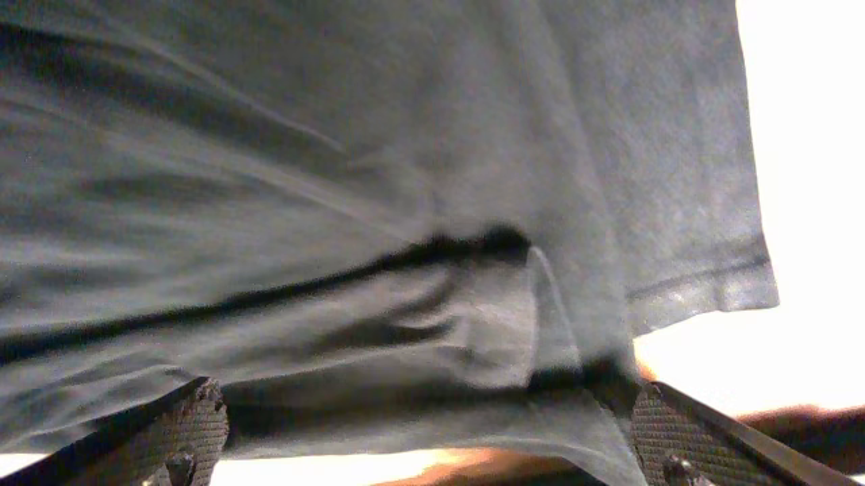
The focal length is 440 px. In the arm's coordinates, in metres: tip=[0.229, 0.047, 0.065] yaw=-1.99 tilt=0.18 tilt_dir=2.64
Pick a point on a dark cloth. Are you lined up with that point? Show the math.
Dark cloth: pixel (368, 207)
Spot straight below the gripper: (433, 221)
Gap right in the picture ≈ -0.022 m
Gap up in the picture ≈ 0.005 m
Picture right, in the arm's axes = (cos(yaw), sin(yaw)) = (cos(-1.99), sin(-1.99)) = (-0.407, -0.913)
Picture up, in the arm's axes = (-sin(yaw), cos(yaw)) = (0.913, -0.407)
Move = gap right * picture right + gap up * picture up = -0.022 * (-0.407, -0.913) + 0.005 * (0.913, -0.407) = (0.014, 0.018) m
New position = tip + move = (0.229, 0.047) + (0.014, 0.018) = (0.243, 0.065) m
Length of the move = sqrt(0.014^2 + 0.018^2) = 0.023 m
Lined up (within 0.02 m)? 0.023 >= 0.02, so no
